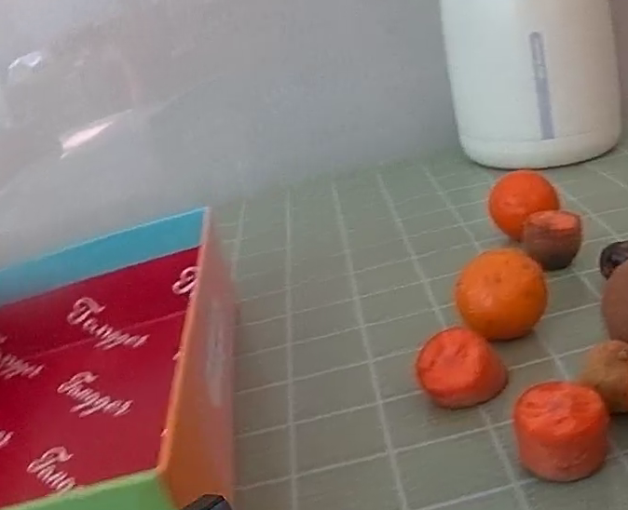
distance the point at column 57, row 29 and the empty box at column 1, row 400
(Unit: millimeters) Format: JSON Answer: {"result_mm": 350}
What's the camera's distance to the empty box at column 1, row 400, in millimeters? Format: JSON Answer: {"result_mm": 355}
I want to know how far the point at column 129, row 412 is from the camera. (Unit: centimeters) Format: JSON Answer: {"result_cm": 31.0}
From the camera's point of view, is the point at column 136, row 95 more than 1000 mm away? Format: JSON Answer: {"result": false}
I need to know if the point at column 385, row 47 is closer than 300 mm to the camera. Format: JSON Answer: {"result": false}
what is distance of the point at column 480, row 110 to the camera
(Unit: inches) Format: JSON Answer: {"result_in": 19.2}
